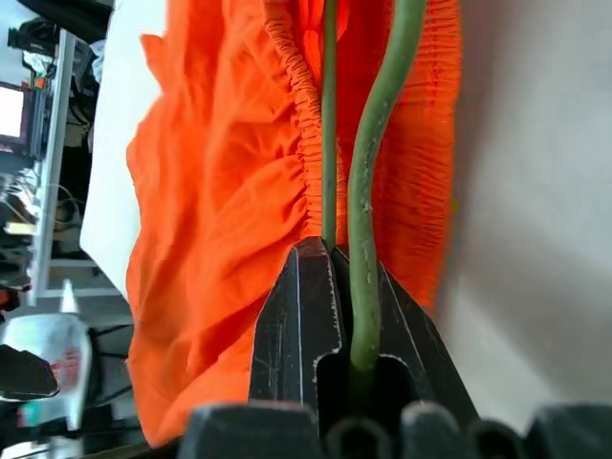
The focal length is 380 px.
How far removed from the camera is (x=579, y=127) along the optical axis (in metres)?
0.108

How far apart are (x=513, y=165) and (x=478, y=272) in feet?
0.119

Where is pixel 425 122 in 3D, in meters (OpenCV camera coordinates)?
(0.039, -0.033, 0.118)

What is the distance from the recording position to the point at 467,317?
0.129 meters

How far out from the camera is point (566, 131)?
110mm

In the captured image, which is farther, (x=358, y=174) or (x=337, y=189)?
(x=337, y=189)

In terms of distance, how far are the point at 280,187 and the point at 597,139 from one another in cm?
9.2

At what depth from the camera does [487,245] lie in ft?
0.408

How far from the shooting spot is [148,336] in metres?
0.268

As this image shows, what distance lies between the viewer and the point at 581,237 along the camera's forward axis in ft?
0.350

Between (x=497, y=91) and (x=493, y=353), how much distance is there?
0.086 metres

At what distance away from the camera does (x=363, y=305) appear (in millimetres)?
62

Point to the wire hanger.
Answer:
(369, 183)

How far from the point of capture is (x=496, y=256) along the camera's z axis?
123 mm

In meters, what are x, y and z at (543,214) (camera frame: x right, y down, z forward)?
(0.074, -0.004, 0.114)

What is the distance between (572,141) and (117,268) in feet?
1.607
